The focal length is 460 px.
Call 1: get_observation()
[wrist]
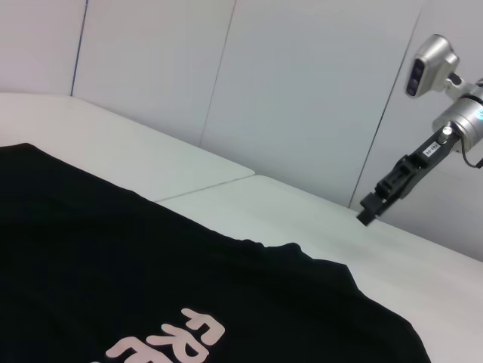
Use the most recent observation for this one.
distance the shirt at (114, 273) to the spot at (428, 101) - 0.63 m
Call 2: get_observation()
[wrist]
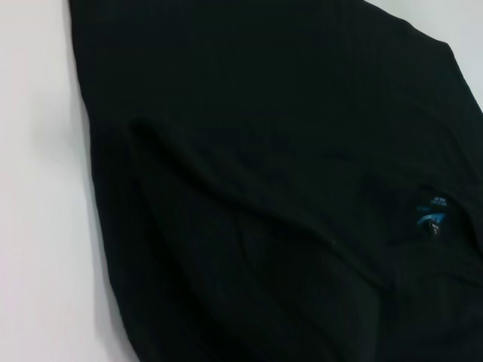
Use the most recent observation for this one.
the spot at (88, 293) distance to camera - 0.18 m
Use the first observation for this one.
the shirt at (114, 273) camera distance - 0.44 m
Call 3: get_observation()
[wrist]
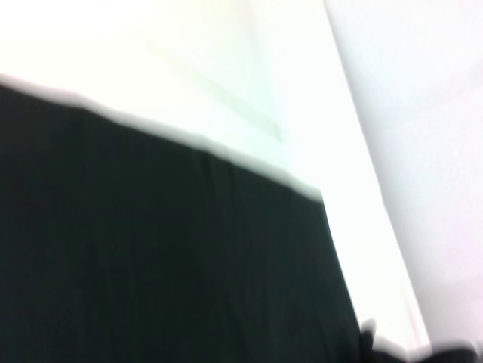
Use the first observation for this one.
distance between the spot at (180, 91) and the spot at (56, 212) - 0.54 m
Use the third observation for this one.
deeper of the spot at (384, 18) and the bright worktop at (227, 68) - The spot at (384, 18)
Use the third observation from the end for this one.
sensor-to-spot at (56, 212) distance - 0.53 m
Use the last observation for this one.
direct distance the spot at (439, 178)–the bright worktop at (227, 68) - 0.55 m
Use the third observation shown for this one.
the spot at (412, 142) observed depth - 0.94 m
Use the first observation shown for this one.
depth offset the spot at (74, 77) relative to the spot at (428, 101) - 0.27 m
